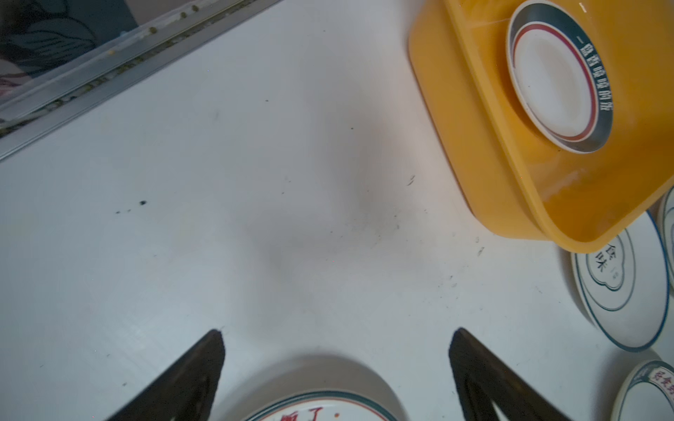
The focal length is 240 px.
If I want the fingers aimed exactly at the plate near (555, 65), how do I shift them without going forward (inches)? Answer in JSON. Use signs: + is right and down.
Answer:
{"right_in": 10.6, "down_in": -4.0}
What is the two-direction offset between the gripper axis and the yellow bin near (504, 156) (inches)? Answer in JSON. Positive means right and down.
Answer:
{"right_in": 4.8, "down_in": -1.6}
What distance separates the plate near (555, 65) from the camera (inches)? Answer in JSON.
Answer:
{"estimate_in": 11.3}
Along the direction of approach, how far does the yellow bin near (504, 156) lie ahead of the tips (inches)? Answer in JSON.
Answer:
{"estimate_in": 4.1}
